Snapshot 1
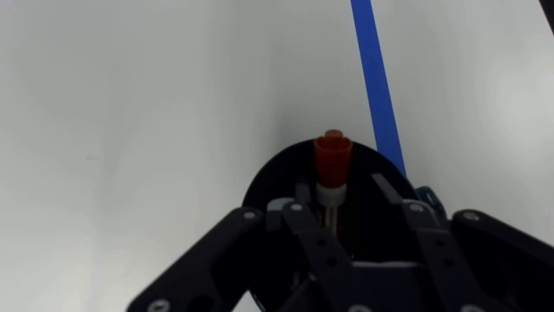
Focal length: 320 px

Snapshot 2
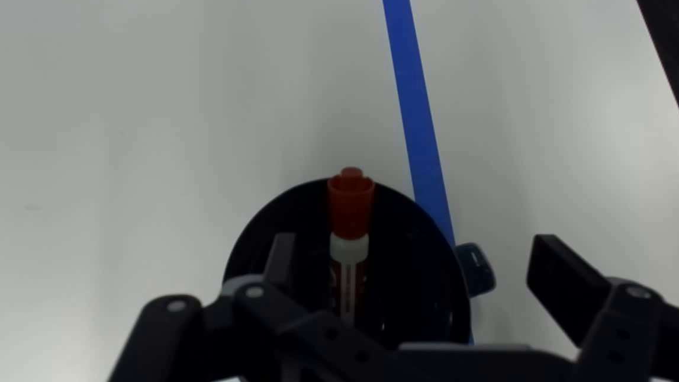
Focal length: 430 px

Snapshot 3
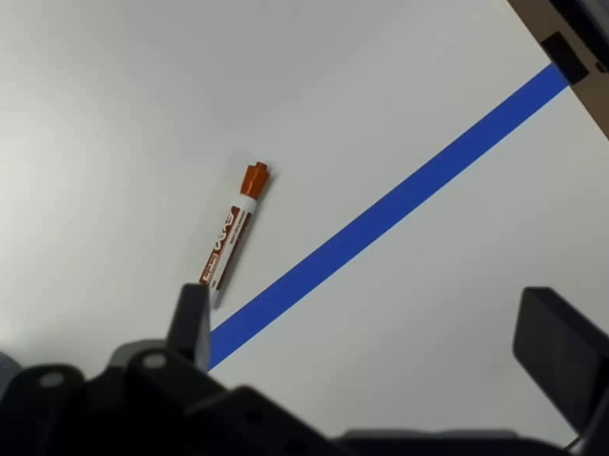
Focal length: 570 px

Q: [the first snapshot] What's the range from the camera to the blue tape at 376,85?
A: 12.0 inches from the camera.
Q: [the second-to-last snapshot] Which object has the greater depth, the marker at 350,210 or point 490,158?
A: My answer is point 490,158.
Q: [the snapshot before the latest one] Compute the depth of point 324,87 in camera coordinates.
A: Around 12.3 inches.
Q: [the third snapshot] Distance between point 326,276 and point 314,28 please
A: 7.8 inches or so.
